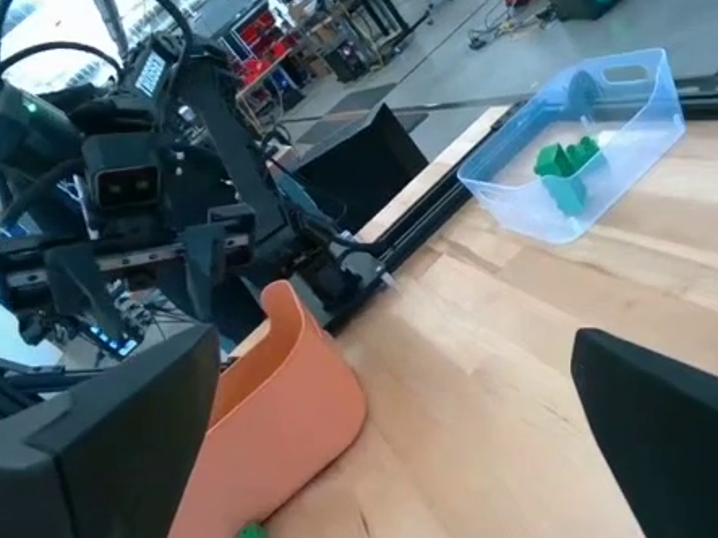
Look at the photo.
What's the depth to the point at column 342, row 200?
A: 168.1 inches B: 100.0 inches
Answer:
B
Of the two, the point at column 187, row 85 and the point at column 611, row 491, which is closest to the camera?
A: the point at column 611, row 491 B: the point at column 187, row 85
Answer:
A
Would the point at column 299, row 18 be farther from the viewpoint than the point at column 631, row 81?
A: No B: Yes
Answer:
B
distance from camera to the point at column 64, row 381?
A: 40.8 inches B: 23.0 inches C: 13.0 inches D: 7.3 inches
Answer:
B
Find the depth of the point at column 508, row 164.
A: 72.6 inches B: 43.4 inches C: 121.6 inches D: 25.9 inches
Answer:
D
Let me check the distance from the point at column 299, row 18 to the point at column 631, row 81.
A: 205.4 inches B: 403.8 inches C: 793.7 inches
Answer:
A
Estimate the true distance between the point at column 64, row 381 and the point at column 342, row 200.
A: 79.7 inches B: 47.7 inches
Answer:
A
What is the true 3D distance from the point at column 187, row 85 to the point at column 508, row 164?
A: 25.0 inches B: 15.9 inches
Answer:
B
